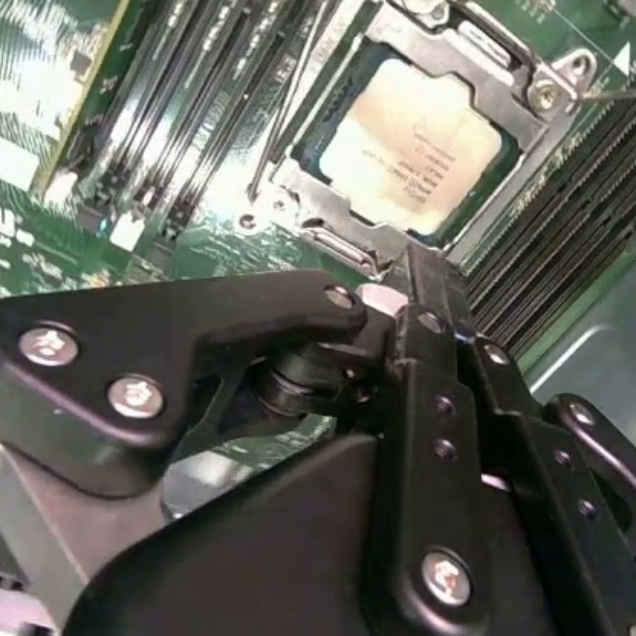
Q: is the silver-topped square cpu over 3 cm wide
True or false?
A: True.
